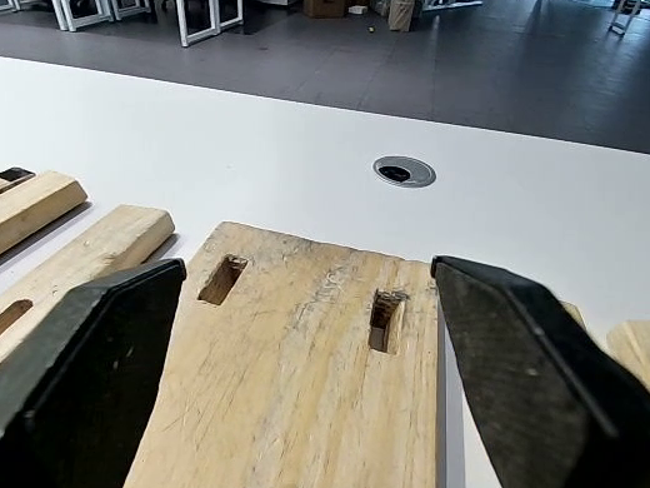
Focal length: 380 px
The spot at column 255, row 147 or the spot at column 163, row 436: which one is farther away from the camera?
spot at column 255, row 147
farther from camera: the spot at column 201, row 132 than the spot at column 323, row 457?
Yes.
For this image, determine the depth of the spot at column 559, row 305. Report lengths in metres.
0.066
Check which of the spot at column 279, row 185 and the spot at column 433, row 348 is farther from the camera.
spot at column 279, row 185
